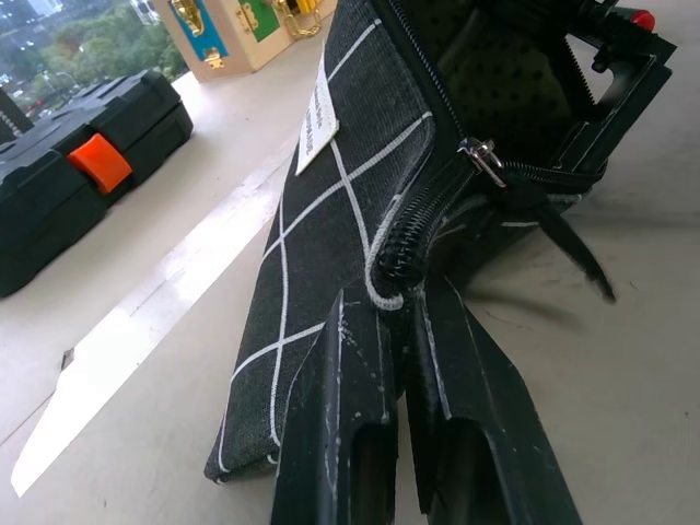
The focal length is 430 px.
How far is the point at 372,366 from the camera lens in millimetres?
64

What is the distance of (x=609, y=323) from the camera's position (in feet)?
0.42

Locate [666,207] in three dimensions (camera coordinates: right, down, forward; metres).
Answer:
(0.114, -0.020, 0.152)

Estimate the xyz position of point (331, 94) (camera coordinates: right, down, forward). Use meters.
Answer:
(-0.005, -0.055, 0.140)

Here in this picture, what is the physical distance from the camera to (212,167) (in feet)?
1.08

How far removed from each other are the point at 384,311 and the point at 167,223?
0.824 ft

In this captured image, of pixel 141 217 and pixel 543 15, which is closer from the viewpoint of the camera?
pixel 543 15

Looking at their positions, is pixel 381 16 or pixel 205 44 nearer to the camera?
pixel 381 16

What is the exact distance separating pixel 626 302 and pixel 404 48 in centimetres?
10.0

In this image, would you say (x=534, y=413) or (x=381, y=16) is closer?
(x=534, y=413)

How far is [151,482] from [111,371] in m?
0.07

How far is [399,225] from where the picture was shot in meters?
0.08

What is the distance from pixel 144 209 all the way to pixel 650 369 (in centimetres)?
31.7

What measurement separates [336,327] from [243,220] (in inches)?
7.78

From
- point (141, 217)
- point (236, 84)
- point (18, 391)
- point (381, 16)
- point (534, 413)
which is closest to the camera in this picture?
point (534, 413)

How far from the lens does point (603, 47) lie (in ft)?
0.45

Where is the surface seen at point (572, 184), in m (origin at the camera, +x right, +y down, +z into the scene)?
(0.066, -0.023, 0.125)

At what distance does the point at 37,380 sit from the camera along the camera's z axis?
21.1 centimetres

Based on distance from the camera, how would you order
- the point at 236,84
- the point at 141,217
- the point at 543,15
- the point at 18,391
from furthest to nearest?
the point at 236,84 → the point at 141,217 → the point at 18,391 → the point at 543,15

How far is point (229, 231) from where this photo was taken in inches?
9.89

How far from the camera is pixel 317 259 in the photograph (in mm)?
135

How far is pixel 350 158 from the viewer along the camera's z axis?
0.13 meters

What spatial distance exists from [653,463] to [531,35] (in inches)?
5.48
